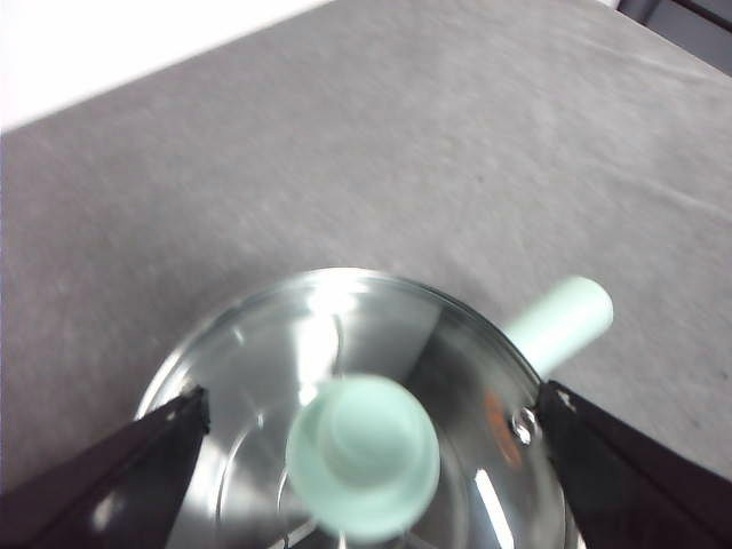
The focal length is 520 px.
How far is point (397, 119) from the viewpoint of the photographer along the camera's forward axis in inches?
19.84

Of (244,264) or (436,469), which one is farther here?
(244,264)

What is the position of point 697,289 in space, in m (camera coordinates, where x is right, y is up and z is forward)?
(0.266, -0.012, 0.431)

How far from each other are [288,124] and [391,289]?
30.9 centimetres

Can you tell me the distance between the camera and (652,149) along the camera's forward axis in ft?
1.725

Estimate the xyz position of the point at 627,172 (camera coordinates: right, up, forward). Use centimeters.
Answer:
(24.3, 9.9, 50.2)

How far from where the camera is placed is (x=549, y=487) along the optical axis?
0.608ft

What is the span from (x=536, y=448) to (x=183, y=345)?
13.7 cm

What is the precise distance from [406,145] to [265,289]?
1.019 feet

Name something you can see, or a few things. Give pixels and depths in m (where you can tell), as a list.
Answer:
- glass lid (276, 366)
- knob (363, 459): 0.146 m

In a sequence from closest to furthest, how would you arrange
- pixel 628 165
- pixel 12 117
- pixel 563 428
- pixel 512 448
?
pixel 563 428
pixel 512 448
pixel 12 117
pixel 628 165

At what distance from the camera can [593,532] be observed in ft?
0.321

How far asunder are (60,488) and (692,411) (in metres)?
0.404

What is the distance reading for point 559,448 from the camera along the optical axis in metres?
0.109

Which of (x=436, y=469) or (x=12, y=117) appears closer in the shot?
(x=436, y=469)

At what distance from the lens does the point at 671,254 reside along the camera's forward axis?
1.477 feet

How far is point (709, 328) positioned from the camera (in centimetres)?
41.1

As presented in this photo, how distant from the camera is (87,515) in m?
0.080
